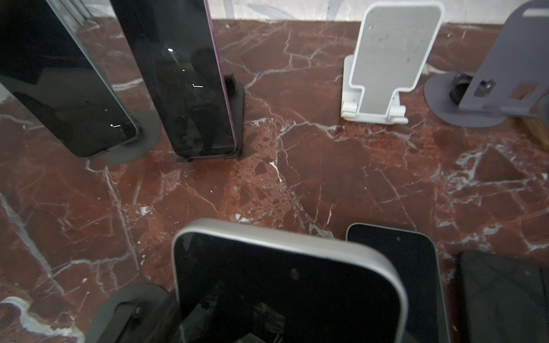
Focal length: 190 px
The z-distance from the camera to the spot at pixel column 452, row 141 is 21.2cm.
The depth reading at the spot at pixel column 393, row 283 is 6.3cm.
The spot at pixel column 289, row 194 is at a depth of 20.7cm.
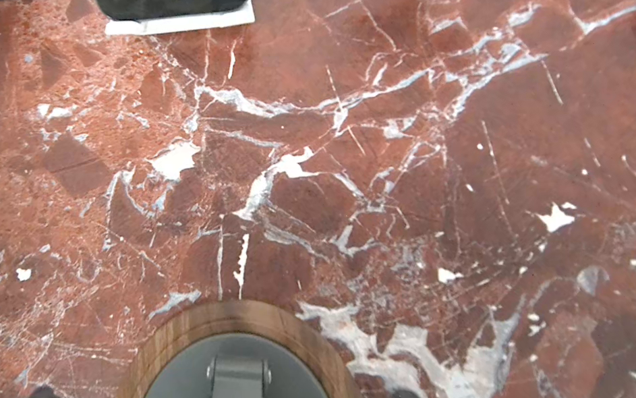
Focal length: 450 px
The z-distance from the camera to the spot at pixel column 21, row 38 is 20.3cm.
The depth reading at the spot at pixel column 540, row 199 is 21.1cm.
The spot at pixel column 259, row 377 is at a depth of 15.4cm.
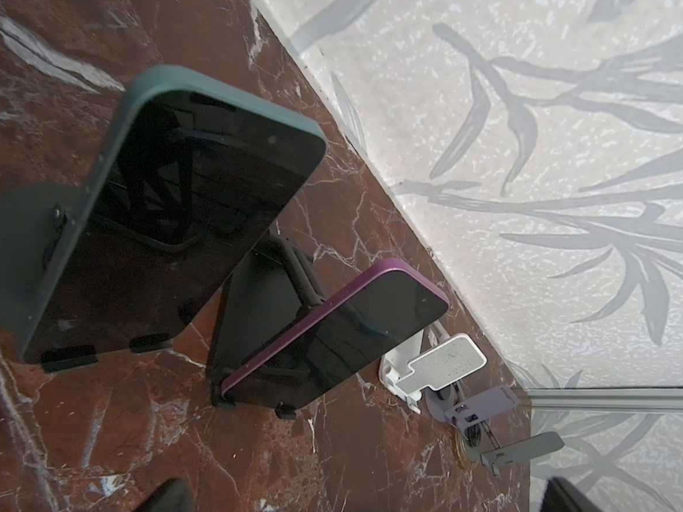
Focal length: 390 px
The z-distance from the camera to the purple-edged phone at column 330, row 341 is 23.3cm.
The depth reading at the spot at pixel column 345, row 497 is 34.5cm.
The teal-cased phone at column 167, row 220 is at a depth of 14.2cm.
